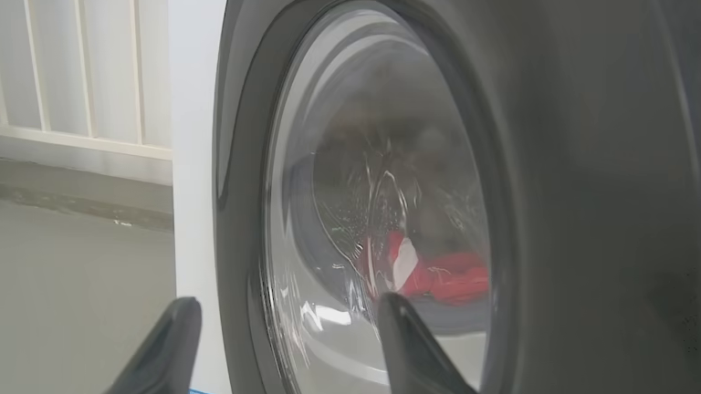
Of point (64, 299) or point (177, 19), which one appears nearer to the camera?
point (177, 19)

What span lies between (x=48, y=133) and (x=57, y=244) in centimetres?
39.8

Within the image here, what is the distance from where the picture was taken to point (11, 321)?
86.7cm

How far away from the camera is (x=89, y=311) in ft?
3.091

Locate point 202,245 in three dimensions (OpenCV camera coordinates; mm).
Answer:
(-175, 58, 510)

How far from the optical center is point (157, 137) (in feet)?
4.615

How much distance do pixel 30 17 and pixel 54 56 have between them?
11.9 centimetres

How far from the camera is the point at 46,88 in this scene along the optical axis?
137.4 cm

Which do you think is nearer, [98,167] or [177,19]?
[177,19]

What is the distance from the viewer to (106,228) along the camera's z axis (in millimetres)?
1394

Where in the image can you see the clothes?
[444,274]

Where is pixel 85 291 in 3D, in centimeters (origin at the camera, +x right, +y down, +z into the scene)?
(-66.5, 23.3, 102.0)

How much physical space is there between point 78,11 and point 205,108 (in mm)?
1151

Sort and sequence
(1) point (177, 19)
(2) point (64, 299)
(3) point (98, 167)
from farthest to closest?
(3) point (98, 167)
(2) point (64, 299)
(1) point (177, 19)

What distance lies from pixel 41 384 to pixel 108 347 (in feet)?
0.478

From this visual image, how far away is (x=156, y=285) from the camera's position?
3.601 ft

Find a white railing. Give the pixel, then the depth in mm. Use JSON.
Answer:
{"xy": [32, 36], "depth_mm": 1308}

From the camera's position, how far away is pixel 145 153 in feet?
4.566

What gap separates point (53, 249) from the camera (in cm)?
121.1
